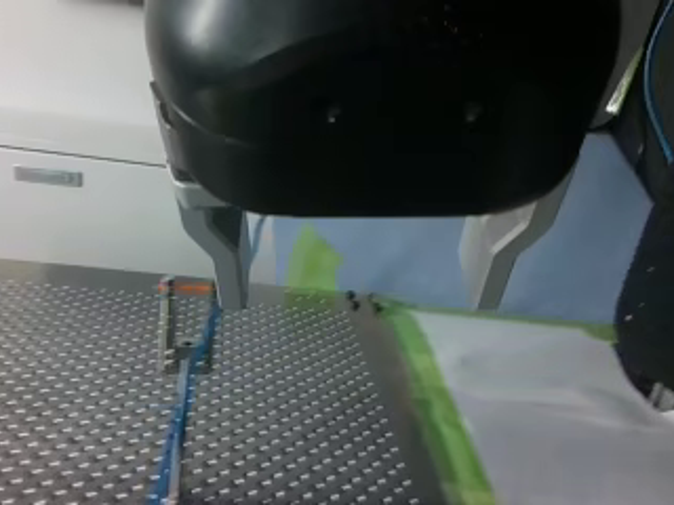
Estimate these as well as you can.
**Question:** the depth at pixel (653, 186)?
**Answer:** 112.0 centimetres

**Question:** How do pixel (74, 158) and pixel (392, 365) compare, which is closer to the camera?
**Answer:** pixel (392, 365)

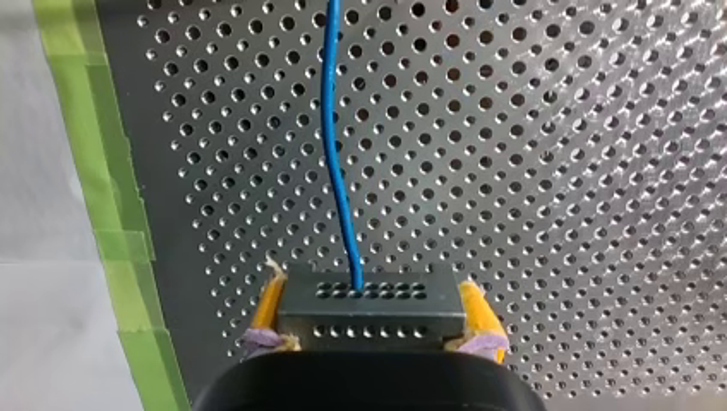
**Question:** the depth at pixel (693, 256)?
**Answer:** 37.6 centimetres

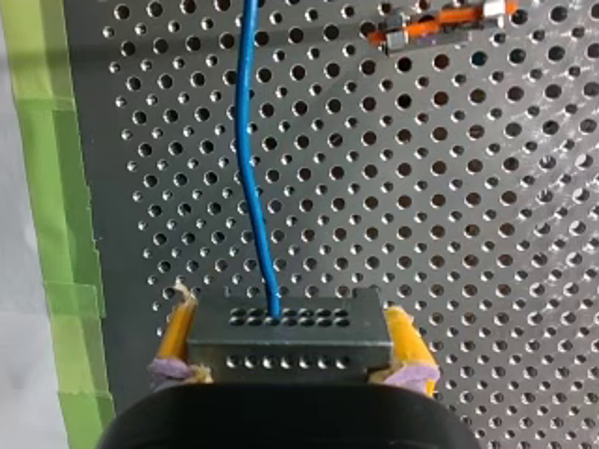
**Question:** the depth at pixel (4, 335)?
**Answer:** 42.0 centimetres

